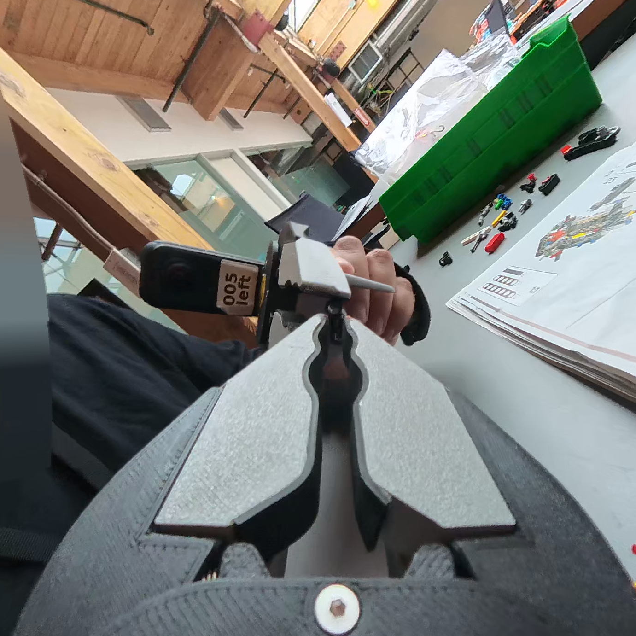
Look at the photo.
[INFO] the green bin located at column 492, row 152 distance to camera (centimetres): 50.4
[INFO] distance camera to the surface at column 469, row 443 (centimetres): 7.6
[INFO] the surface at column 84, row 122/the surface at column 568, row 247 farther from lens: surface at column 84, row 122
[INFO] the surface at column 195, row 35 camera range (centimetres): 466.5
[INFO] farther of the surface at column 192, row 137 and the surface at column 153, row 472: surface at column 192, row 137
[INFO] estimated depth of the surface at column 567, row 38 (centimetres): 43.5
